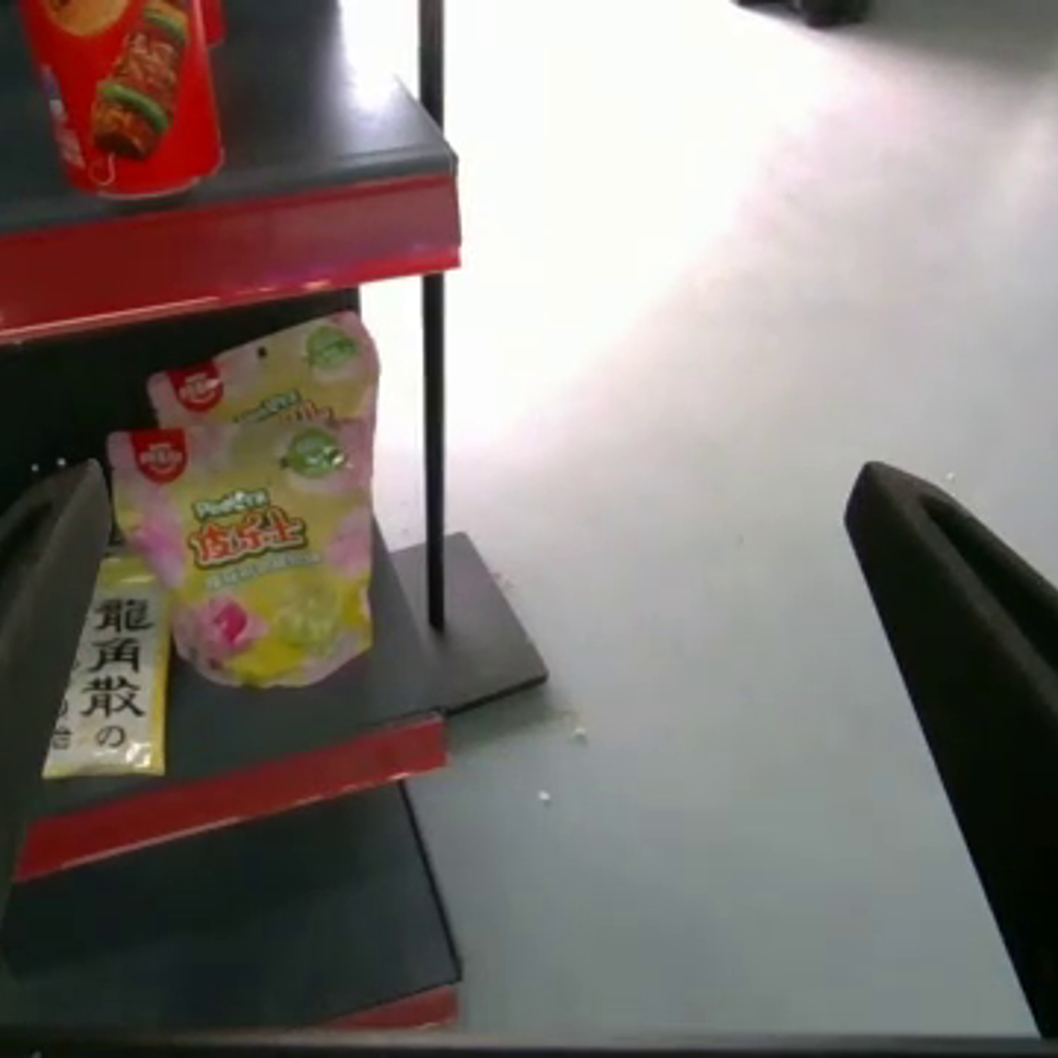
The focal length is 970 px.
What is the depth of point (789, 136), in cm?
246.7
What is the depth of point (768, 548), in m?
1.546
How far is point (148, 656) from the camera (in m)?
0.721
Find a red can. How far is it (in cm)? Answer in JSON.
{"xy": [124, 69], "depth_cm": 34.5}
